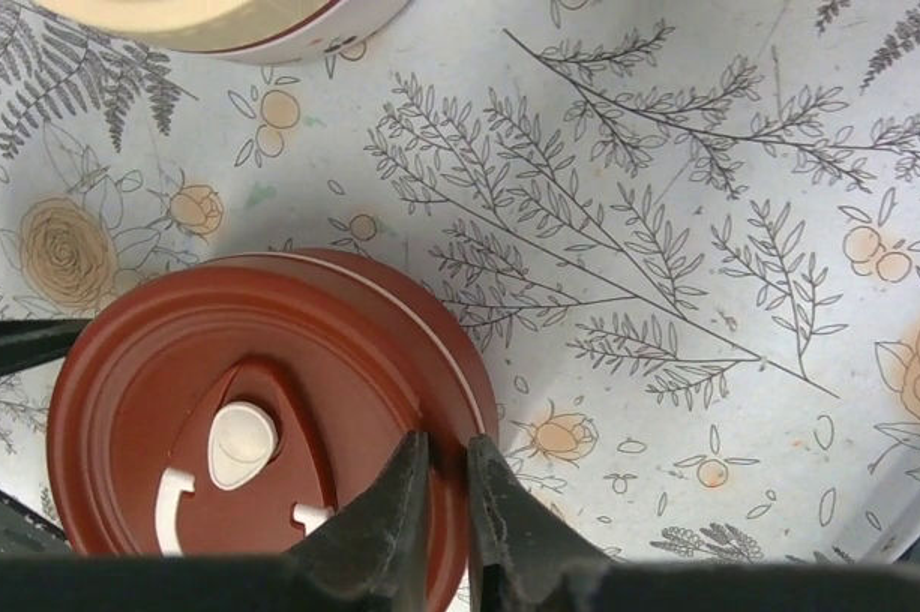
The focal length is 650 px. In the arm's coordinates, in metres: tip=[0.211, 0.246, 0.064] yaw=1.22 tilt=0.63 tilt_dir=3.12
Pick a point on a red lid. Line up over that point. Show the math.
Red lid: at (299, 333)
Where the gripper would land: (482, 394)
Offset right in the image ≈ -0.033 m
Offset up in the image ≈ 0.026 m
Image right, in the arm's axes = (cos(yaw), sin(yaw)) = (cos(1.22), sin(1.22)) = (0.344, 0.939)
Image up, in the arm's axes = (-sin(yaw), cos(yaw)) = (-0.939, 0.344)
Move = offset right × image right + offset up × image up = -0.033 × (0.344, 0.939) + 0.026 × (-0.939, 0.344) = (-0.036, -0.022) m
Target = tip + move = (0.211, 0.246) + (-0.036, -0.022) = (0.175, 0.224) m
Distance to move = √((-0.036)² + (-0.022)²) = 0.042 m
Already lined up (within 0.02 m)? 0.042 ≥ 0.02, so no
